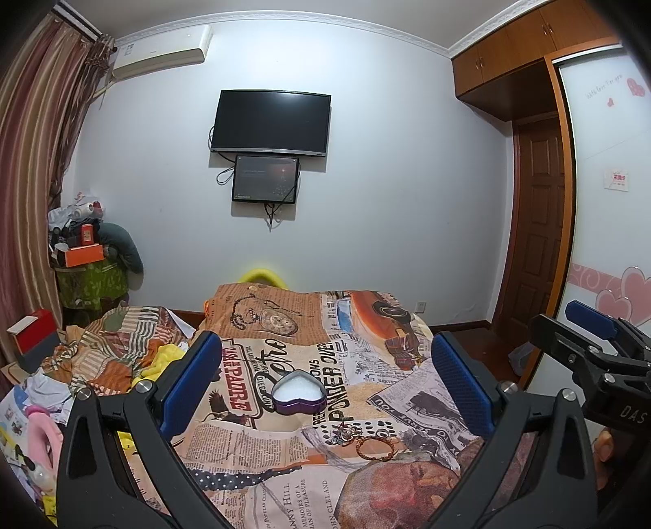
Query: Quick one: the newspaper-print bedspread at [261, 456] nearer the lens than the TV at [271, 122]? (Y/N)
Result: Y.
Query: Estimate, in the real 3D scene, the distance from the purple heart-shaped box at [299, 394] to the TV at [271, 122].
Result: Around 1.48 m.
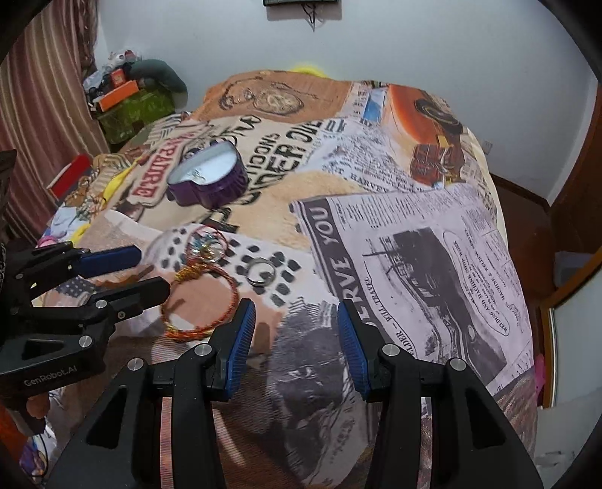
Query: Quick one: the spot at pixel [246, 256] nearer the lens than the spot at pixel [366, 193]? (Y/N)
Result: Y.
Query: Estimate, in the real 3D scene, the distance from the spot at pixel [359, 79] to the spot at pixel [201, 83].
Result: Around 1.06 m.
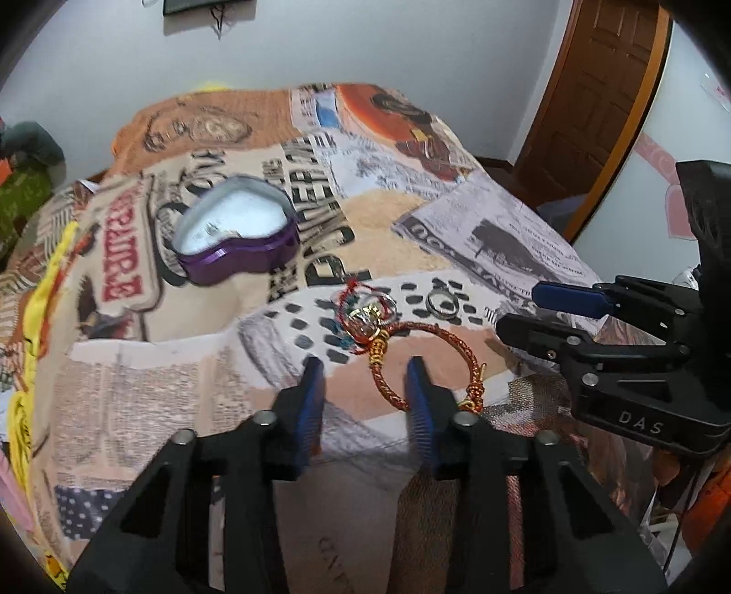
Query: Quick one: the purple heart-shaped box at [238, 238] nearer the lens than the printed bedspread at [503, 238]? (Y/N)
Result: Y.
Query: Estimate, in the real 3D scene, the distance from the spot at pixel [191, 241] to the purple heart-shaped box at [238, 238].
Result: Around 0.04 m.
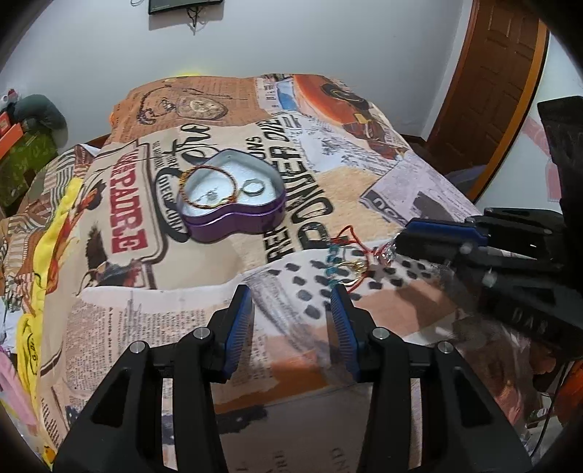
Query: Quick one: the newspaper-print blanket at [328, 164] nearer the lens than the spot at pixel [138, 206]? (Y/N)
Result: N.
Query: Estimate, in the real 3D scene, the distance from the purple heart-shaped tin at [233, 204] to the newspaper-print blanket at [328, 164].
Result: Around 0.14 m.
